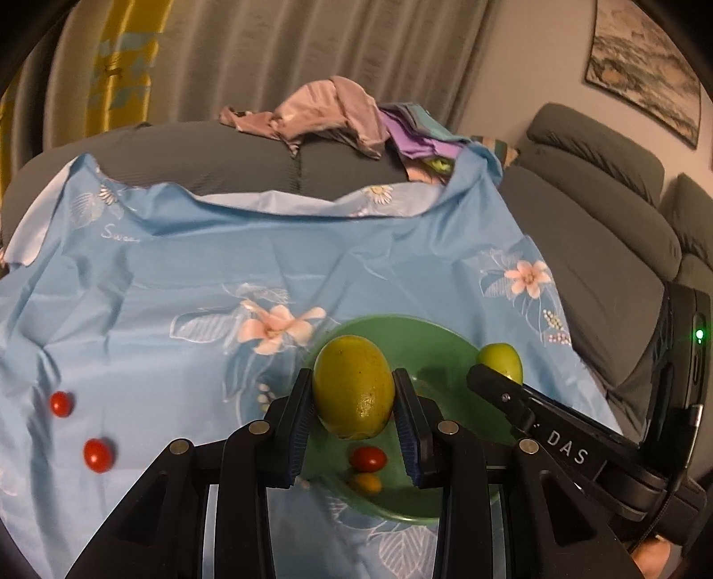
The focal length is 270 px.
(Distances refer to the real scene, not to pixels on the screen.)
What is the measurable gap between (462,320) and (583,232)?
0.519m

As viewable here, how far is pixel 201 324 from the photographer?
0.265 meters

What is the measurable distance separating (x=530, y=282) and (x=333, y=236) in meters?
0.444

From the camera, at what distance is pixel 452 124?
3.658ft

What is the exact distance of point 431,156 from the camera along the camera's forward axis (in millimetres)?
558

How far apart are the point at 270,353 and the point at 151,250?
0.329 metres

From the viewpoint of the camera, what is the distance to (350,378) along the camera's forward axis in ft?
0.325

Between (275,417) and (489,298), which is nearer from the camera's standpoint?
(275,417)

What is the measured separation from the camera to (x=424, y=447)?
70 mm

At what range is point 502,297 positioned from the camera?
1.772 ft

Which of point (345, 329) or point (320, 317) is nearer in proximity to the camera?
point (345, 329)

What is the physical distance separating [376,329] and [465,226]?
0.483 meters

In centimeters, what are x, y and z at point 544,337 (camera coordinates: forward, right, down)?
(45.2, 37.7, 6.5)

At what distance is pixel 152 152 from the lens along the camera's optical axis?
0.356m

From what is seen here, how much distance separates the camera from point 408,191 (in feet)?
1.851

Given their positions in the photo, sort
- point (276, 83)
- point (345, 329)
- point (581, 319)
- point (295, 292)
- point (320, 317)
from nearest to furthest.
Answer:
1. point (345, 329)
2. point (320, 317)
3. point (295, 292)
4. point (581, 319)
5. point (276, 83)

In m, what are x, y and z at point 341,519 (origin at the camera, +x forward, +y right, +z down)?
(0.175, -0.011, 0.174)
